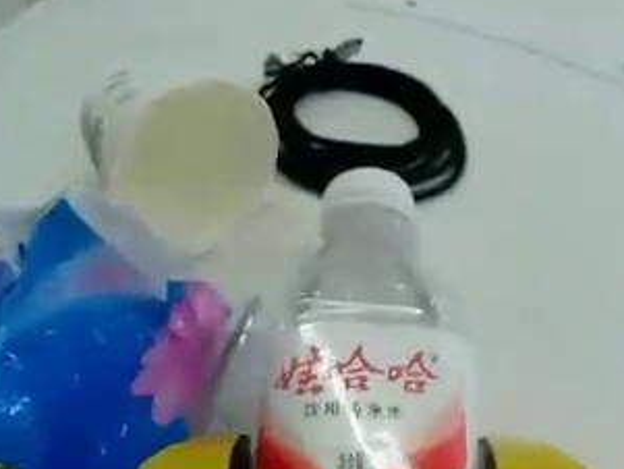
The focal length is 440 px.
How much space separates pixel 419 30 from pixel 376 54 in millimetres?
61

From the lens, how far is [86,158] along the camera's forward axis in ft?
0.74

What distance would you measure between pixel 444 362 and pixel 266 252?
3.98 inches

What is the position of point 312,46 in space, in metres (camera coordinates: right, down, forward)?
(-0.002, -0.134, 0.295)

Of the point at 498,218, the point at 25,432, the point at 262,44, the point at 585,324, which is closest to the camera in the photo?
the point at 25,432

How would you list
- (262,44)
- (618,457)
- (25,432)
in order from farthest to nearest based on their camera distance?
(262,44)
(618,457)
(25,432)

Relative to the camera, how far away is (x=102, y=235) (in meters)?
0.11

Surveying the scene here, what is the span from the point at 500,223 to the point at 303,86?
13.2cm

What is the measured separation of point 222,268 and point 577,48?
0.34 m

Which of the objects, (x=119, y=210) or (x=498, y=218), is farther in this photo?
(x=498, y=218)

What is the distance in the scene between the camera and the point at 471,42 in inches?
11.87

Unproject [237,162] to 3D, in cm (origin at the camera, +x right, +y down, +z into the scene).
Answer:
(-3.0, -2.8, 17.1)

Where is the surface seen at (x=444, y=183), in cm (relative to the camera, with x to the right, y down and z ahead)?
(6.1, -2.4, 19.7)

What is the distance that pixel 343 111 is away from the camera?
0.786 feet

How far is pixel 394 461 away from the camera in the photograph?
7.7 centimetres

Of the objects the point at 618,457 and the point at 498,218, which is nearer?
the point at 618,457

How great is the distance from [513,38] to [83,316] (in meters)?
0.36

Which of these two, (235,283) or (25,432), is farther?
(235,283)

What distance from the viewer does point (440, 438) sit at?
0.08 m

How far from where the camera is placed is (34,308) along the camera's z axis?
4.18 inches

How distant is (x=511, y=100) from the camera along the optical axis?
0.815ft

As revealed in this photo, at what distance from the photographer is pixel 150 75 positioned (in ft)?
0.53

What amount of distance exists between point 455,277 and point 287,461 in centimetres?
11.1
